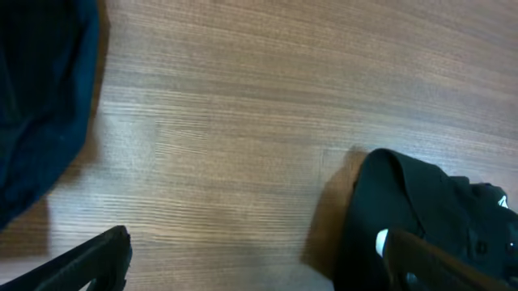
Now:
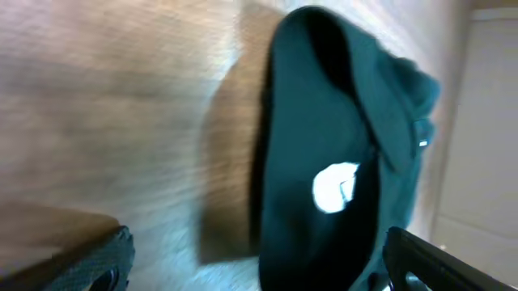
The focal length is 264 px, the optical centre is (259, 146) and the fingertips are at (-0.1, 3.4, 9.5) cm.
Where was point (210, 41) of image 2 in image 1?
[326, 164]
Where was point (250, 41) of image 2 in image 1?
[351, 164]
